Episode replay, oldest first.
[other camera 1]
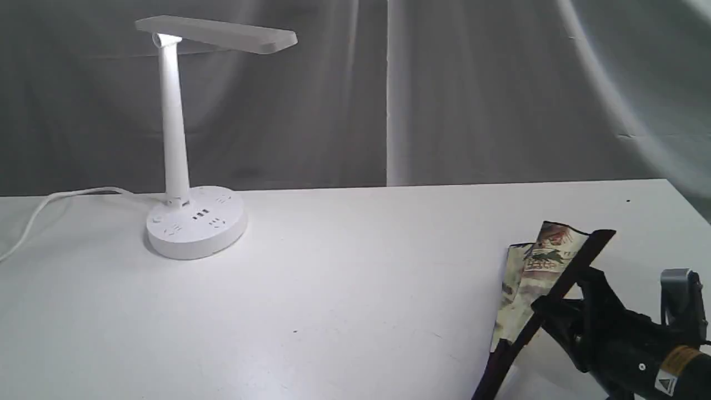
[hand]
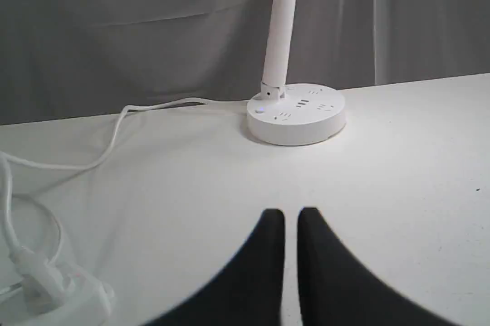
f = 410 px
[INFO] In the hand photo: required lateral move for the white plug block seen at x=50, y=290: left
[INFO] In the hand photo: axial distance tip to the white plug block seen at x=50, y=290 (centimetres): 14.4
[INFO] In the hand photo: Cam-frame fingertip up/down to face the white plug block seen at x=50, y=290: down
